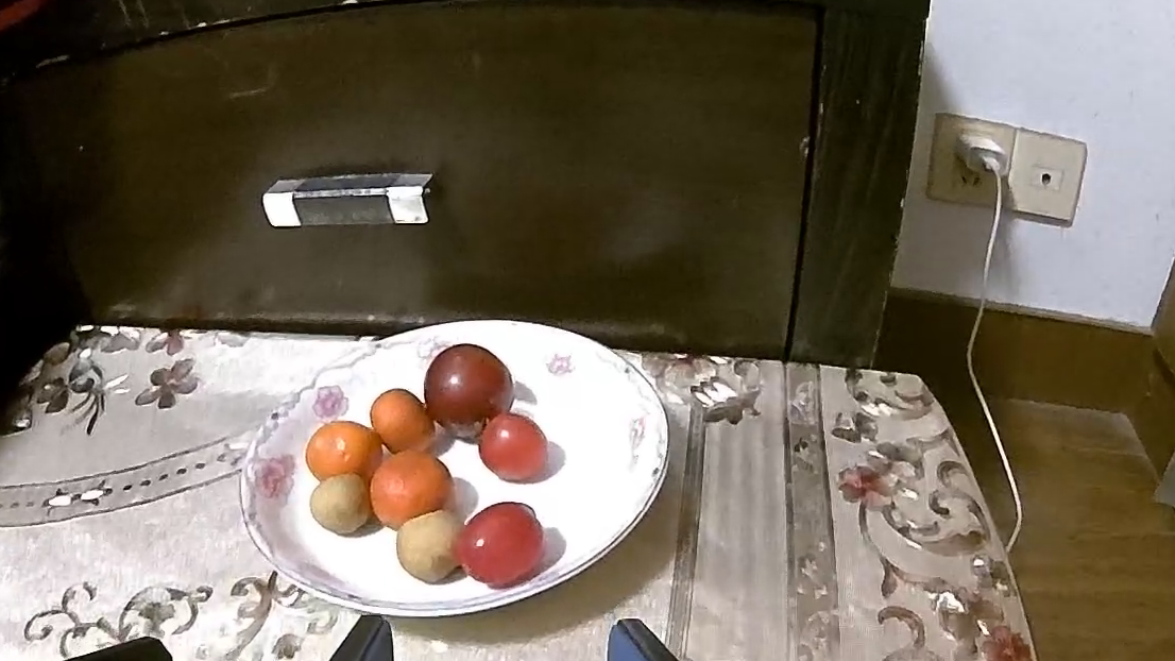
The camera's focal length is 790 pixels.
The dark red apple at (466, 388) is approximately 0.040 meters in width.
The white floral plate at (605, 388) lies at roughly 0.360 meters from the camera.
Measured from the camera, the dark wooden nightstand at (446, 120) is 0.353 meters away.
